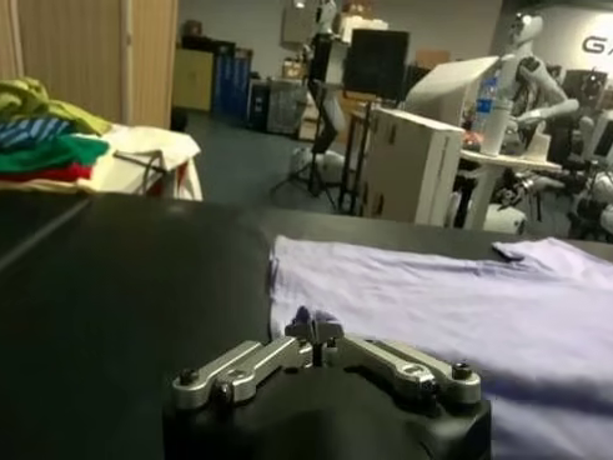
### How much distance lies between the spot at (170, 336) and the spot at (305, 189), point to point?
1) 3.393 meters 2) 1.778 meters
1

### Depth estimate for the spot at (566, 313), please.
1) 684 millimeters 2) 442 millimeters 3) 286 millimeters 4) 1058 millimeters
2

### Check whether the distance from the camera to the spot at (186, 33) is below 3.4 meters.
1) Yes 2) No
2

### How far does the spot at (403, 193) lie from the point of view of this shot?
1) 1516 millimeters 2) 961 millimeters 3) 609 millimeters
1

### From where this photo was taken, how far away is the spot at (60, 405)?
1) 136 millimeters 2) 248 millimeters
2

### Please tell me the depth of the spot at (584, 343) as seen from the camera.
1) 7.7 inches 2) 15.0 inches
2

